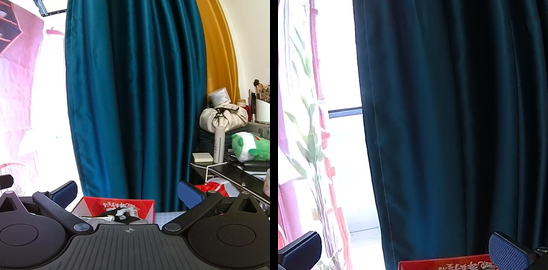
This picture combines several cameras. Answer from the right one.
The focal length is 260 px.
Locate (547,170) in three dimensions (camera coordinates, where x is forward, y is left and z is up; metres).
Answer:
(0.637, -0.368, -0.085)

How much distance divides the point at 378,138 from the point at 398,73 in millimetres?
169

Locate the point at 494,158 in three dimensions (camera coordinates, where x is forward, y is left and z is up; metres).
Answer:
(0.657, -0.215, -0.059)

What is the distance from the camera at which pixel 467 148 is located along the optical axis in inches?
26.69

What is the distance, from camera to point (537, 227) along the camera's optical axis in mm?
647

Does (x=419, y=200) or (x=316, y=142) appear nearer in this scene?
(x=419, y=200)

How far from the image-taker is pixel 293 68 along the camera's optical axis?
2.540ft

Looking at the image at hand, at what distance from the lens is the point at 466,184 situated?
68.3cm

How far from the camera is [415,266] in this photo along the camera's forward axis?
1.786 ft

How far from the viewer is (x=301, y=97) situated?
0.82 m

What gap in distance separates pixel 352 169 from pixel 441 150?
1159 millimetres

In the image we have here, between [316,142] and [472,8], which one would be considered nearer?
[472,8]

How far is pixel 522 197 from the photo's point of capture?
25.97 inches

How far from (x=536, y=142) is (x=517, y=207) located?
7.25 inches

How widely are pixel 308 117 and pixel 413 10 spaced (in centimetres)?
50.1

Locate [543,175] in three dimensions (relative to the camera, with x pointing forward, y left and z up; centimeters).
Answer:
(63.2, -35.3, -9.9)

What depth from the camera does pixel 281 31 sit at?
2.303 feet

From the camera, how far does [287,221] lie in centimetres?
65.9

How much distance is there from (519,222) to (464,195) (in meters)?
0.18

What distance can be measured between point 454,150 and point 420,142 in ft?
0.30
